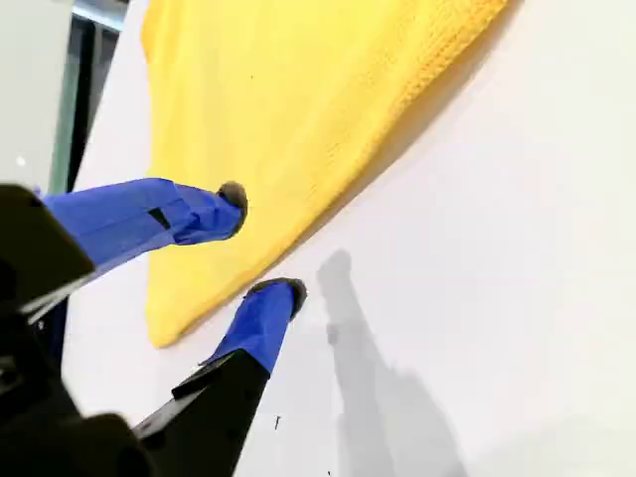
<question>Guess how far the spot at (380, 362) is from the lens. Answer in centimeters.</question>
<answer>14.5 cm</answer>
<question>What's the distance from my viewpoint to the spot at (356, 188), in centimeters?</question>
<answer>16.4 cm</answer>
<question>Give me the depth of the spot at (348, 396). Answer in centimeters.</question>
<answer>15.4 cm</answer>
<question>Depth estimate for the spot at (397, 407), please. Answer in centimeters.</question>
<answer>13.7 cm</answer>
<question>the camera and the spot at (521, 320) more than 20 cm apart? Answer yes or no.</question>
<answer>No</answer>
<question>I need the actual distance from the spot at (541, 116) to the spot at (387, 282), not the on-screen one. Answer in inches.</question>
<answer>2.6 in</answer>
